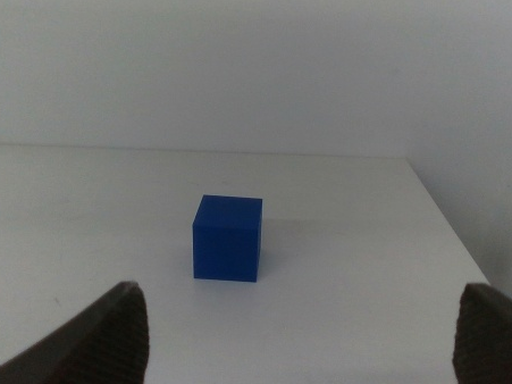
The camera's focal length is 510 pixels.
Query: Judging by the image, how wide do you think the blue cube is? Answer in centimetres. Roughly is fine. Format: JSON
Result: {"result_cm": 5}
Query: Range to the blue cube? Answer in centimetres. Roughly is fine. Format: JSON
Result: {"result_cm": 40}
